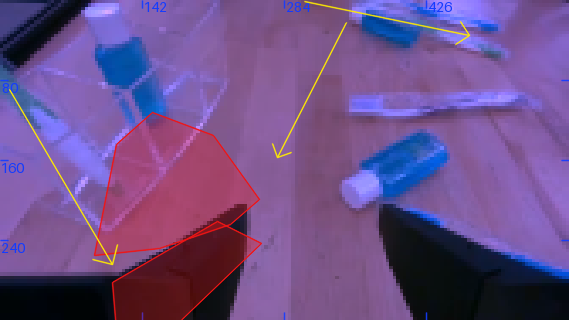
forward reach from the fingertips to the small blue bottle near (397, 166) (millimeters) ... 100
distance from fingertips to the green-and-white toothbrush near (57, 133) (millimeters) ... 164
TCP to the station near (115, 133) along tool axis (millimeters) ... 146
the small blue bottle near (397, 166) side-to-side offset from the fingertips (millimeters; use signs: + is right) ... 70
